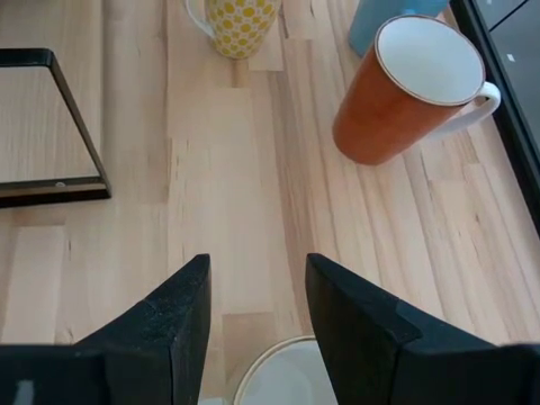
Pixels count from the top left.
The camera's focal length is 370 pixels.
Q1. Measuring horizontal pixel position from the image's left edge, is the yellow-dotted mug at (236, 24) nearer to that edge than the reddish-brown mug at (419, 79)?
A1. yes

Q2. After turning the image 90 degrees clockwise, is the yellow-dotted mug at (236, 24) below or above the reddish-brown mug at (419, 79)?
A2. above

